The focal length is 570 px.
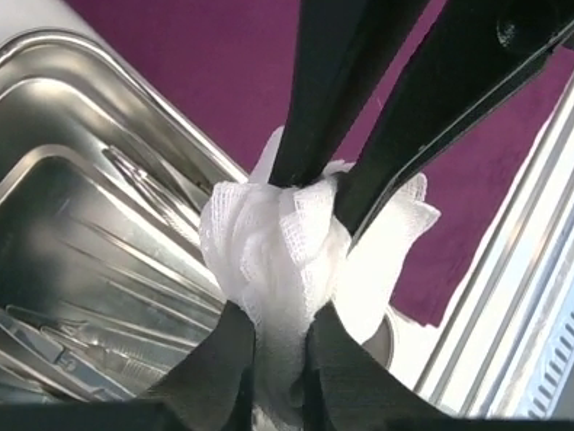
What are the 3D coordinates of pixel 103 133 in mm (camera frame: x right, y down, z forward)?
(-86, -39, 268)

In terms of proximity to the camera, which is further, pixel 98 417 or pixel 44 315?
pixel 44 315

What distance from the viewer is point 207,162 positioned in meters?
0.257

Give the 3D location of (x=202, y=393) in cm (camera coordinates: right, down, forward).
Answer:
(-1.2, 2.6, 8.3)

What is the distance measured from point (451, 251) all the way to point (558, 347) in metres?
0.141

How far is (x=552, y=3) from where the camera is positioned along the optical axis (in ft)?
0.256

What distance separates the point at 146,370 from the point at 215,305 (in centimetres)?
4.7

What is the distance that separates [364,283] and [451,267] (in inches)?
10.03

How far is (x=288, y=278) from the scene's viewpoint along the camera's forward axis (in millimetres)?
109

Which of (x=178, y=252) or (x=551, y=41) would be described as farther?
(x=178, y=252)

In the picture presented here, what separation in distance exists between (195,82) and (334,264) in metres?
0.203

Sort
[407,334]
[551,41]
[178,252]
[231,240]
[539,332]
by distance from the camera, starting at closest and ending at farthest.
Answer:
[551,41], [231,240], [178,252], [407,334], [539,332]

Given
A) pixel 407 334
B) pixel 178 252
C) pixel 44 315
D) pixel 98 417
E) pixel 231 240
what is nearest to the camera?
pixel 98 417

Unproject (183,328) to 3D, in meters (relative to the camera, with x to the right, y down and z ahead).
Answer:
(-0.052, 0.057, 0.285)

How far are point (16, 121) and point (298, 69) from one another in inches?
7.35

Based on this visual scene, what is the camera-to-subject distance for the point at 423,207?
0.149 meters

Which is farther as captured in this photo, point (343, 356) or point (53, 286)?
point (53, 286)

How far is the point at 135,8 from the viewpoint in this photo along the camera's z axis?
0.911 ft

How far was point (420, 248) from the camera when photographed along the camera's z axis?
365mm

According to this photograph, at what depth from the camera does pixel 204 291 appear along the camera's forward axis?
0.291 m

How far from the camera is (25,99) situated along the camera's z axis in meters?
0.251

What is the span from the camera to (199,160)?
26.0cm

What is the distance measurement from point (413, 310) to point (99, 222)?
0.662ft
